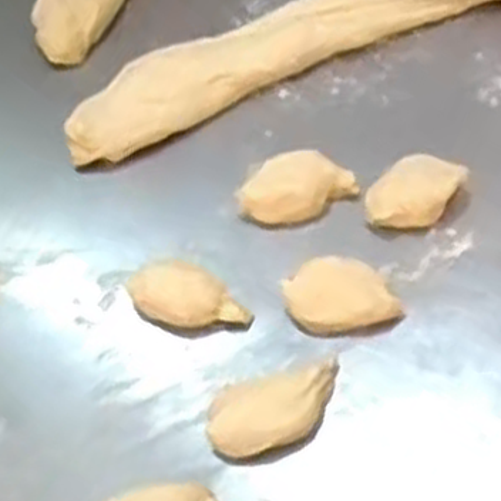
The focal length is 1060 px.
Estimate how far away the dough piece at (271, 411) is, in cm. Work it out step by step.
Edge pixels: (205, 428), (333, 391)
Actual span ≈ 7.5 cm
Span in pixels = √((333 - 205)² + (428 - 391)²) = 133 px
Depth = focal length × actual span / span in pixels = 1060 × 7.5 / 133 = 59.8 cm
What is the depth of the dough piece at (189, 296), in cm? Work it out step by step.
Edge pixels: (126, 281), (252, 319)
Actual span ≈ 8.0 cm
Span in pixels = √((252 - 126)² + (319 - 281)²) = 132 px
Depth = focal length × actual span / span in pixels = 1060 × 8.0 / 132 = 64.2 cm
